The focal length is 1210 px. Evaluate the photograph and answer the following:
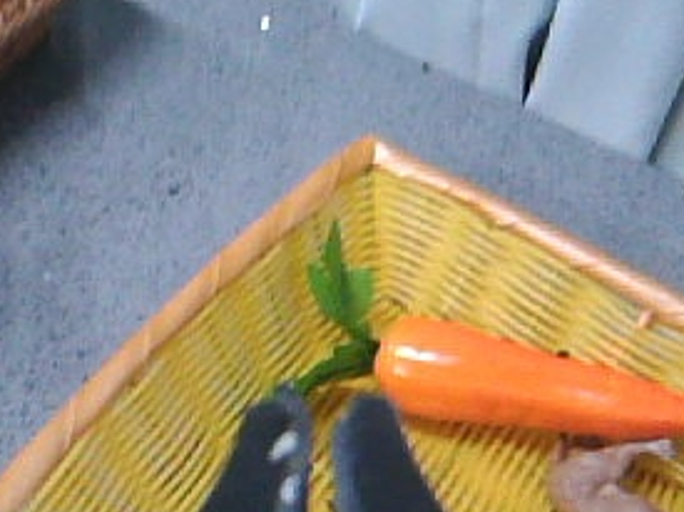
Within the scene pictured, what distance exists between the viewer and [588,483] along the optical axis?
1.618ft

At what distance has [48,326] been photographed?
54.9 cm

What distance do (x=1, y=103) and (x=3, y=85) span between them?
0.048 ft

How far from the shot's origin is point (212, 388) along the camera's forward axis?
0.498m

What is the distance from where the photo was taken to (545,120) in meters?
0.710

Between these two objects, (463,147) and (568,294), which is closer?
(568,294)

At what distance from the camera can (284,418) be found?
107 millimetres

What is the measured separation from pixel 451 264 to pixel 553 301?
0.162 feet

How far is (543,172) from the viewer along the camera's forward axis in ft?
2.216

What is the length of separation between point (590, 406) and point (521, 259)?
0.243 ft

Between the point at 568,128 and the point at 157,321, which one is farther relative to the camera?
the point at 568,128

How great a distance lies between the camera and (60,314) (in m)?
0.556

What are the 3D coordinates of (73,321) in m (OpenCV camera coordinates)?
(-0.122, 0.030, 0.554)

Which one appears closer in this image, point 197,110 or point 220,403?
point 220,403

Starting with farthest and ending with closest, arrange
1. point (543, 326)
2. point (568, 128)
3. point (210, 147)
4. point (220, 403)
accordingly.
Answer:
point (568, 128) → point (210, 147) → point (543, 326) → point (220, 403)

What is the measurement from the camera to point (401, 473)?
0.317 feet

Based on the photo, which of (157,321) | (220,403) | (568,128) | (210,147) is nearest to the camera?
(157,321)

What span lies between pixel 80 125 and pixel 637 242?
0.302 meters

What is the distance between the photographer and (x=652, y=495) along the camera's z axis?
52.2 centimetres

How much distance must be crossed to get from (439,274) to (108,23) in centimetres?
27.8

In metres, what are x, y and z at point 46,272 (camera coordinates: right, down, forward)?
(-0.139, 0.007, 0.572)

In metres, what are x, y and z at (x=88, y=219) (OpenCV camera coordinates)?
(-0.126, -0.018, 0.600)

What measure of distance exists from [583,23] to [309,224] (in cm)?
21.8
